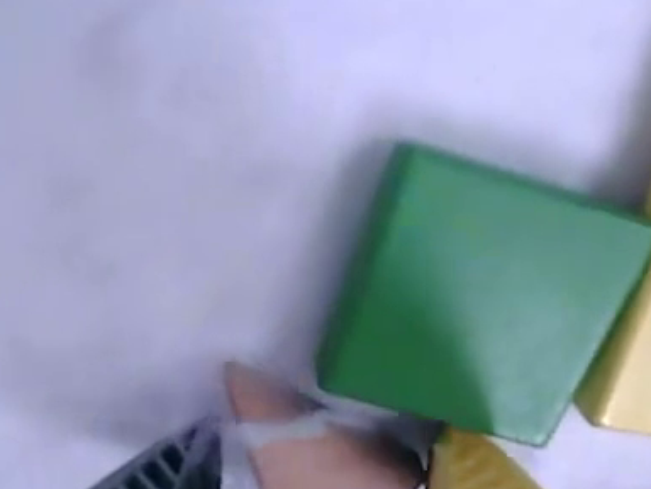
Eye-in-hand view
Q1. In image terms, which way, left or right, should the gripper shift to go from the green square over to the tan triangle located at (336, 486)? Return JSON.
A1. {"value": "left"}

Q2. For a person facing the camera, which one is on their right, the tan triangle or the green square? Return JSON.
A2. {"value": "the tan triangle"}

